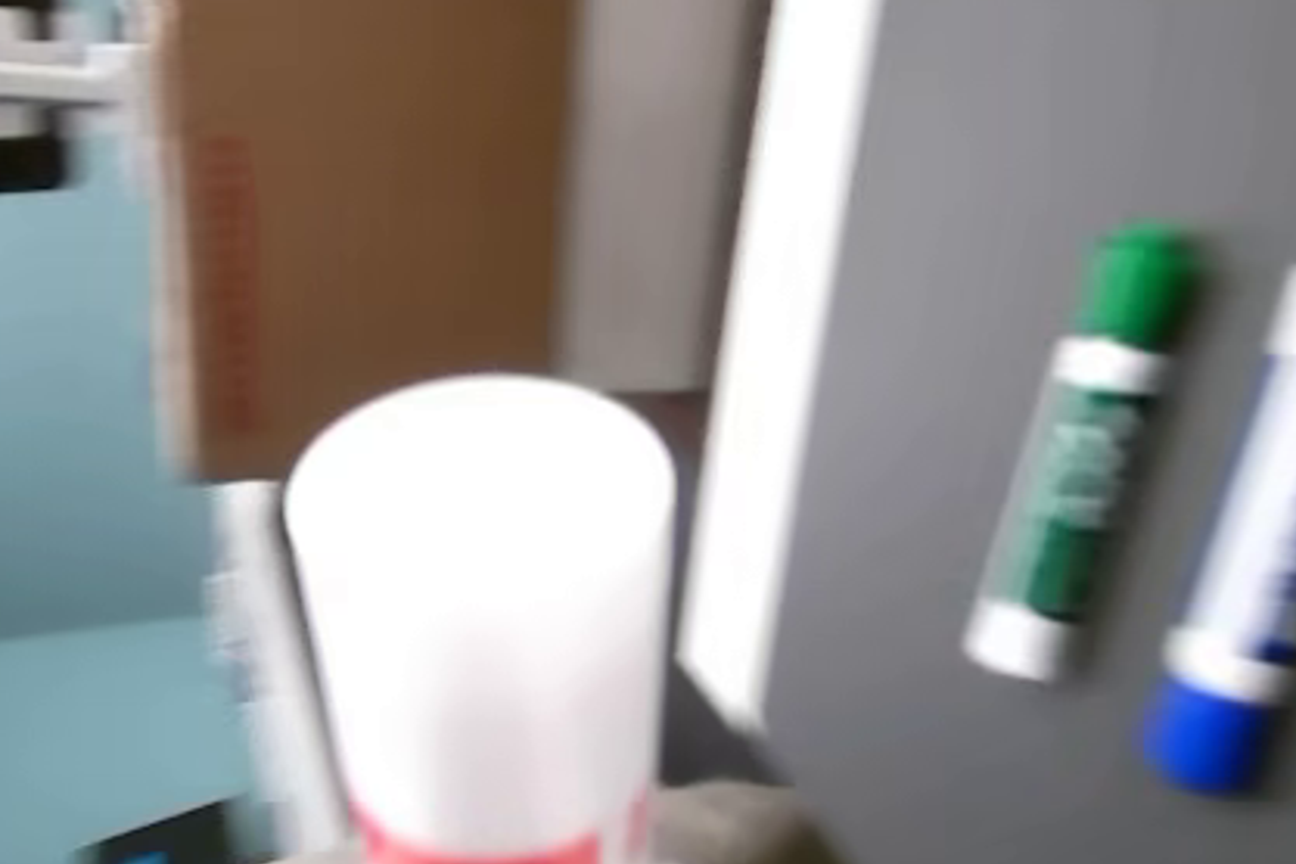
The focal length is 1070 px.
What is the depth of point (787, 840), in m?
0.815
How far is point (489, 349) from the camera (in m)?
0.683
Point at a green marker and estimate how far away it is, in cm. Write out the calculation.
Location: (1101, 386)
Edges: (1006, 672), (1157, 224)
Span in pixels = sqrt((1157 - 1006)^2 + (672 - 224)^2) = 473 px
Actual span: about 11.9 cm
Depth = focal length * actual span / span in pixels = 1070 * 11.9 / 473 = 26.9 cm
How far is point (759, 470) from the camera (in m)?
0.425
